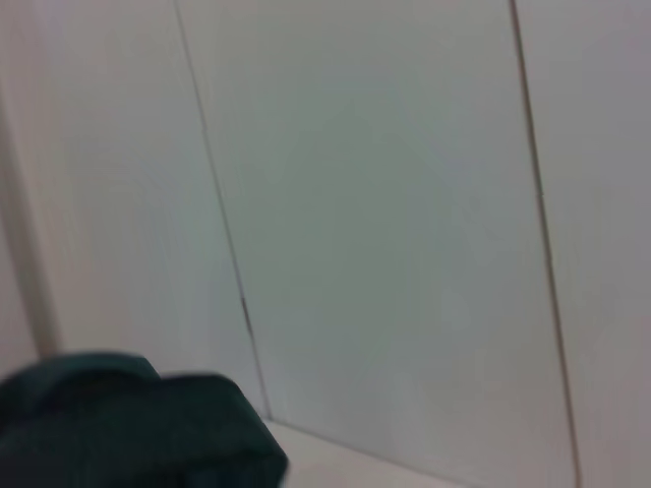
camera proximity the spot at [482, 339] vs the spot at [561, 186]	The spot at [561, 186]
more remote of the spot at [163, 206] and the spot at [550, 450]	The spot at [163, 206]
depth to the spot at [318, 207]	21.1 inches
camera depth of the spot at [281, 301]	24.5 inches
viewer distance to the spot at [49, 281]	50.0 inches
